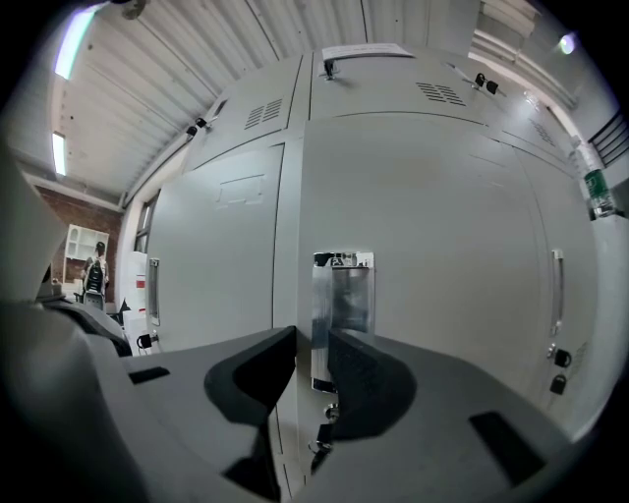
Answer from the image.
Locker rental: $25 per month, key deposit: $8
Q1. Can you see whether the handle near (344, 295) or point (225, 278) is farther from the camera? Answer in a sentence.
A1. Given the handle near (344, 295) and point (225, 278), the farther one from the lens is point (225, 278).

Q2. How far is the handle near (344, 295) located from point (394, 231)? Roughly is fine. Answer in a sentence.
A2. The real-world distance between the handle near (344, 295) and point (394, 231) is approximately 69 mm.

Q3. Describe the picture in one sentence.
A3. A gripper with black fingertips is in front of grey metal cabinets in a room with a ribbed ceiling and strip lights.

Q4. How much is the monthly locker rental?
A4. $25 per month

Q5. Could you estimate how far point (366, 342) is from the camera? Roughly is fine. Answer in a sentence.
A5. Relative to the camera, point (366, 342) sits at a depth of 75 mm.

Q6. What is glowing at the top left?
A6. A ceiling strip light

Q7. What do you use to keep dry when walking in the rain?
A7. An umbrella or raincoat

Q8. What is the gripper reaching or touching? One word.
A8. Handle

